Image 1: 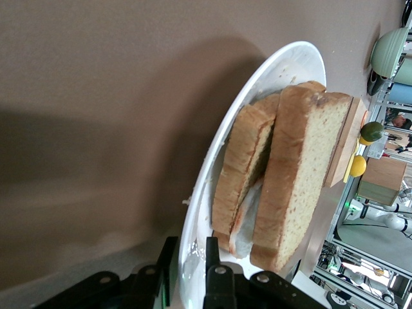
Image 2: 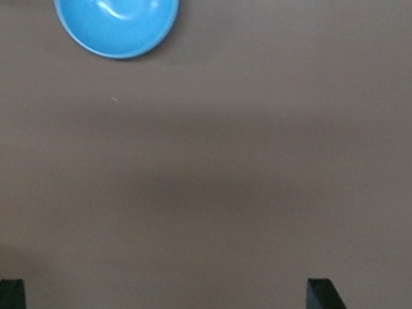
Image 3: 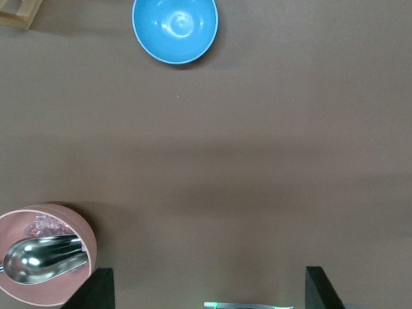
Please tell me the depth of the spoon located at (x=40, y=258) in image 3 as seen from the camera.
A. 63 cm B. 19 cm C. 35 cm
A
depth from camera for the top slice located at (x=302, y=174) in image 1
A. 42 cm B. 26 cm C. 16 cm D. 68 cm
C
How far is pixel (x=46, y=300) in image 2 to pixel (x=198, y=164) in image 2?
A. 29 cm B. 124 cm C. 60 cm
A
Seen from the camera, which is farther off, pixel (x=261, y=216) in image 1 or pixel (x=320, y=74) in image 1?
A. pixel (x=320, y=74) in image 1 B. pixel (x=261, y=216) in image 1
A
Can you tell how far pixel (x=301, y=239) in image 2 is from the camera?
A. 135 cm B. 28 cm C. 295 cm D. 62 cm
D
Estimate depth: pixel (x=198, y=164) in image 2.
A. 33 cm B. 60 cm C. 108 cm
B
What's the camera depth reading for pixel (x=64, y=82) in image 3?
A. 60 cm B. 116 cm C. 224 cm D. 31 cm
A
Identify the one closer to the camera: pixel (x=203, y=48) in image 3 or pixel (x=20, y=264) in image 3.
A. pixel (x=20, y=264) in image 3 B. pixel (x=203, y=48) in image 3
B
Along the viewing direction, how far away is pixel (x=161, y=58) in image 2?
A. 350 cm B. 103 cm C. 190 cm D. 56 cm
D
